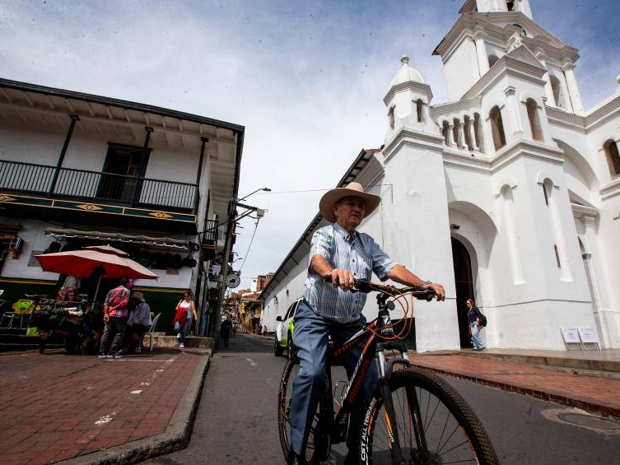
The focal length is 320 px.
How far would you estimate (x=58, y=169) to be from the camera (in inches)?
461

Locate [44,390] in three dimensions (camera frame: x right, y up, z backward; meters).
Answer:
(-3.07, -1.83, -3.68)

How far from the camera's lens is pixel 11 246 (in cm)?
1056

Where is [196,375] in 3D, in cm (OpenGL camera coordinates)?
(-182, -230, -511)

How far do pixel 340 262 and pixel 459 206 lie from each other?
11.6 metres

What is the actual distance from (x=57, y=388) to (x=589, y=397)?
668 centimetres

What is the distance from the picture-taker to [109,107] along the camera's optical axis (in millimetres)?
11669

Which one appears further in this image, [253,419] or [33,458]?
[253,419]

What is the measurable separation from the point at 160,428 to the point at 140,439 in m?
0.29

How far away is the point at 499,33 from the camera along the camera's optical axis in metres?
17.3

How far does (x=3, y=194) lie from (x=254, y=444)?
1271cm

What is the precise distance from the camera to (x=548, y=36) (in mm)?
18714

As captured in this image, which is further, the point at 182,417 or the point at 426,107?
the point at 426,107

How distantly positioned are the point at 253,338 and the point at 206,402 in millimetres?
26660

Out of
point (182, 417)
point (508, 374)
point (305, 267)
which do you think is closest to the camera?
point (182, 417)

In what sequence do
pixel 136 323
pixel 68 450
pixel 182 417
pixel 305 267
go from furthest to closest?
1. pixel 305 267
2. pixel 136 323
3. pixel 182 417
4. pixel 68 450

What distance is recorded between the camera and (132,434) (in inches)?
96.3

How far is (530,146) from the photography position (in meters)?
11.9

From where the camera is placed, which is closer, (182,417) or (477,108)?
(182,417)

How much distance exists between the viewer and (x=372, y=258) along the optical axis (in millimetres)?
2501

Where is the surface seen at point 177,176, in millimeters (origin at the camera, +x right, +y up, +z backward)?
(-5556, 2346, -13346)

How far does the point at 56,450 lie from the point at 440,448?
2.41 metres

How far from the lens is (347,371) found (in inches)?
85.4
